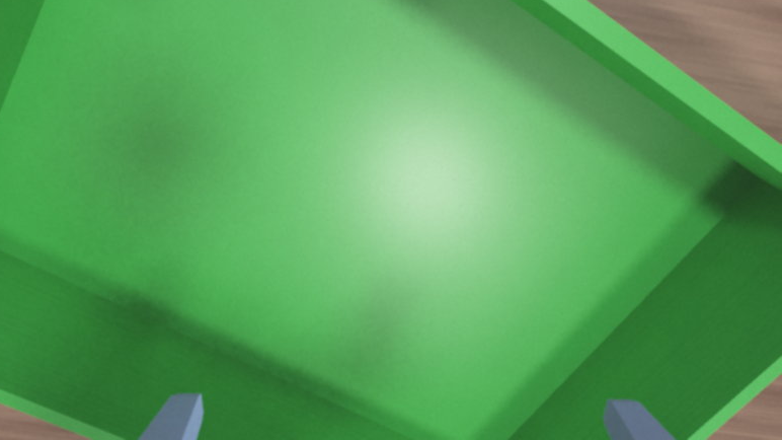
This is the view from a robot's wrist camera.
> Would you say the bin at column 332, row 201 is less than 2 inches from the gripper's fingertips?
no
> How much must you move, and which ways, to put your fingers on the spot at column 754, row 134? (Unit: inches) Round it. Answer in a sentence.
I'd say 4 inches to the right, 1 inch up and 3 inches forward.
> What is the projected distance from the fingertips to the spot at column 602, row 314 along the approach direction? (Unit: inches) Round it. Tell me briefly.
About 5 inches.
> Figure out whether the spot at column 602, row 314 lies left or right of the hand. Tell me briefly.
Right.
